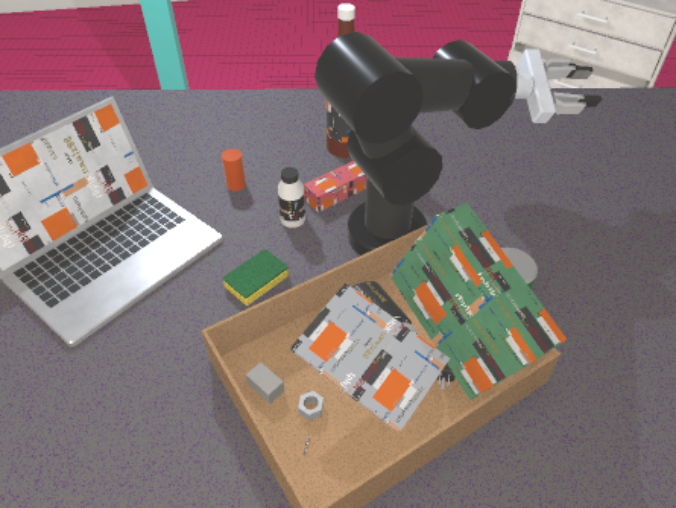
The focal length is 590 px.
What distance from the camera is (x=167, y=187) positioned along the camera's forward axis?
1148 millimetres

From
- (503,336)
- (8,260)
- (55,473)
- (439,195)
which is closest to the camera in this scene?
(503,336)

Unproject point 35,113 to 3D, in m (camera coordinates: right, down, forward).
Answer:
(-0.665, -0.310, 1.317)

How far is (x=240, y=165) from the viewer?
1107mm

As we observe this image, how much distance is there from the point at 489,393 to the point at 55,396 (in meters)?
0.615

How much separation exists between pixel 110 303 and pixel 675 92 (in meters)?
1.359

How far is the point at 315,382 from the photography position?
0.853 meters

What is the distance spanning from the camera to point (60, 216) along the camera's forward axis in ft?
3.337

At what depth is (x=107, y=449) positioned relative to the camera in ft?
2.594

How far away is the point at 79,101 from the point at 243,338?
79.8 cm

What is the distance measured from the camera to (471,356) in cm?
78.0

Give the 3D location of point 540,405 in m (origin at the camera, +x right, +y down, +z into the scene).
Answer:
(0.289, 0.216, 0.829)

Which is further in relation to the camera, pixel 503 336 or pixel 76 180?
pixel 76 180

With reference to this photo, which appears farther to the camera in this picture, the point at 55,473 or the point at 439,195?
the point at 439,195

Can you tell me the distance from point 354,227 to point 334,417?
0.345 metres

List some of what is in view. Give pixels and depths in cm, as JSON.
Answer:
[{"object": "cylinder", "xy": [234, 169], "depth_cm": 110.5}, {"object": "box", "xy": [473, 301], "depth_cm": 73.9}, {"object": "laptop", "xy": [75, 221], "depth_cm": 103.9}, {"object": "book", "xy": [371, 356], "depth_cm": 78.2}]

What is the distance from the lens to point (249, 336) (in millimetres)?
893

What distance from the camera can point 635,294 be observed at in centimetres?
96.7
